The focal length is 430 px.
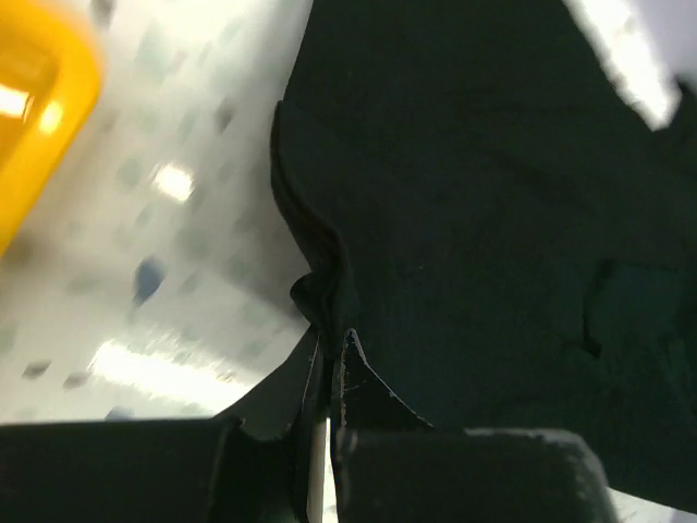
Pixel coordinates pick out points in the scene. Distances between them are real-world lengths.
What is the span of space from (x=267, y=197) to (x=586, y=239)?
0.885 feet

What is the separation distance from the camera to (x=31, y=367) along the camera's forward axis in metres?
0.187

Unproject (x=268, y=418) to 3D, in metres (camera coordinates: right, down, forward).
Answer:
(-0.015, 0.027, 0.074)

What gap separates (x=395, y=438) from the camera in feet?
0.109

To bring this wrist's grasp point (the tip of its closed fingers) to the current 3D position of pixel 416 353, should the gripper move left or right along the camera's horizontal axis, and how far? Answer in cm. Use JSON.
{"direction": "right", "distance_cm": 4.8}

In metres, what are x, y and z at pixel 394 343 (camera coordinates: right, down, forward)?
(0.025, 0.050, 0.268)

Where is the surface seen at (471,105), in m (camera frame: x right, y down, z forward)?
(0.079, -0.109, 0.289)

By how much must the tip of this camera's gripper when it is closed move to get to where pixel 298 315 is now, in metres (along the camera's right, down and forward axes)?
(-0.026, 0.006, 0.106)

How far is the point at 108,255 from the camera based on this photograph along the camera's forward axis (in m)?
0.197

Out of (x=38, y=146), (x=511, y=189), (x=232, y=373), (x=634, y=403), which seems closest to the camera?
(x=38, y=146)

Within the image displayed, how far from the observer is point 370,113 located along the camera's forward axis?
0.254 meters

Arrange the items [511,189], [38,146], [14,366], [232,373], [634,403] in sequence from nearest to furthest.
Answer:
[38,146] → [14,366] → [232,373] → [511,189] → [634,403]

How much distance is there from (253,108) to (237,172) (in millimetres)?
35

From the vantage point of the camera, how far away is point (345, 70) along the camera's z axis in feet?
0.796

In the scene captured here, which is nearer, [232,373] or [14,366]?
[14,366]

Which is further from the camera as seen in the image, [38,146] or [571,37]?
[571,37]

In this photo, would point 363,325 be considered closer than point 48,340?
No

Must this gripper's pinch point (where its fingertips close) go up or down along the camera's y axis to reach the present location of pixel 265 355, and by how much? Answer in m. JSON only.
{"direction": "down", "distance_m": 0.028}

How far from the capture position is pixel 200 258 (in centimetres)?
22.0

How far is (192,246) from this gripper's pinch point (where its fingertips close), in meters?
0.107

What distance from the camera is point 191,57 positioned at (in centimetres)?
20.3

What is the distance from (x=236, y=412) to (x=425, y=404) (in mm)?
225

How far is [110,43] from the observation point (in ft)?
0.607

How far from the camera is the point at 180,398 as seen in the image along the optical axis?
0.224 meters

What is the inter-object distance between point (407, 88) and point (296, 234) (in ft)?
0.386

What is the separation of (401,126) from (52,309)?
0.211 metres
